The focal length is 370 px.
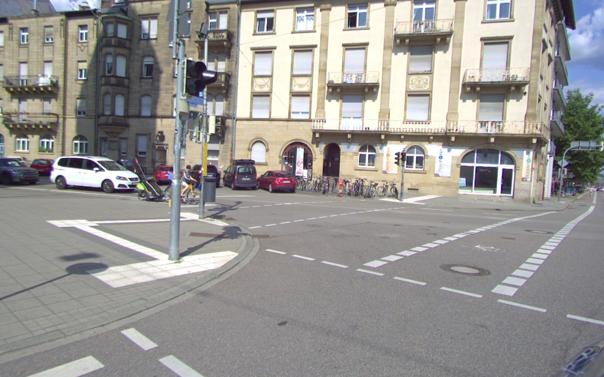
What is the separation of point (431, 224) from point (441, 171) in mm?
18030

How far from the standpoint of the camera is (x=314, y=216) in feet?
43.5

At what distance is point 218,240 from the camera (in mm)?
8033

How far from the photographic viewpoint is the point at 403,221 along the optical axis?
1293cm

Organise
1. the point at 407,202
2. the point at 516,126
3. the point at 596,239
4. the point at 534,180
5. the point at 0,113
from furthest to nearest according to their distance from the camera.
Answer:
the point at 0,113 → the point at 534,180 → the point at 516,126 → the point at 407,202 → the point at 596,239

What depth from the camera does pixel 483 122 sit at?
27500mm

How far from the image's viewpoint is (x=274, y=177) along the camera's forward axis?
25.3 m

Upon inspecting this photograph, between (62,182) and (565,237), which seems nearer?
(565,237)

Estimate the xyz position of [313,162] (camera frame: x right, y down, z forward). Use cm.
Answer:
(88, -212, 3149)

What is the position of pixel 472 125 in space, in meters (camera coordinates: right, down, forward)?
(12.32, -4.45, 28.22)

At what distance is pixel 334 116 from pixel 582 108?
1543 inches

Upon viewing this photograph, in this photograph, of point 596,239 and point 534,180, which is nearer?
point 596,239

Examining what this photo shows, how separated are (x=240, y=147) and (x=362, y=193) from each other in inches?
470

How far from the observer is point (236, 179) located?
25.7 m

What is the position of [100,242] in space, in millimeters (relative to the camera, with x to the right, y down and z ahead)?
(-3797, 981, 6788)

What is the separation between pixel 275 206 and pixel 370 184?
10040 millimetres

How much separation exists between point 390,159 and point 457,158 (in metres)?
4.79

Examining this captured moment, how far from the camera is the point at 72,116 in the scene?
3622cm

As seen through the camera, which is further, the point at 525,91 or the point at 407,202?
the point at 525,91

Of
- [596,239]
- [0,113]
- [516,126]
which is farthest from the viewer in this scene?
[0,113]

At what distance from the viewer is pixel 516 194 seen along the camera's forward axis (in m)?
28.2

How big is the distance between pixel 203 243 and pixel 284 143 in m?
24.6

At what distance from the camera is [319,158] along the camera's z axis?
30985 millimetres
